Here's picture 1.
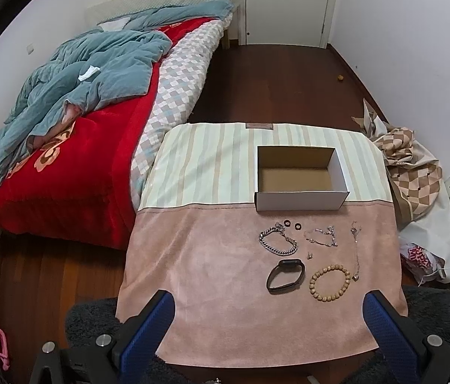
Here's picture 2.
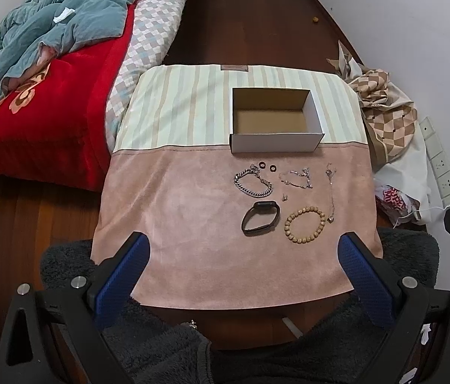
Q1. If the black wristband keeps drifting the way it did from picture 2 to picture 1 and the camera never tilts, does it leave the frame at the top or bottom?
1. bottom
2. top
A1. 1. bottom

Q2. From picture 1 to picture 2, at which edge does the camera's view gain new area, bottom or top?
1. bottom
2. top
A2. 1. bottom

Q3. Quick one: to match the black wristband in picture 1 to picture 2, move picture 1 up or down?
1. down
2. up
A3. 2. up

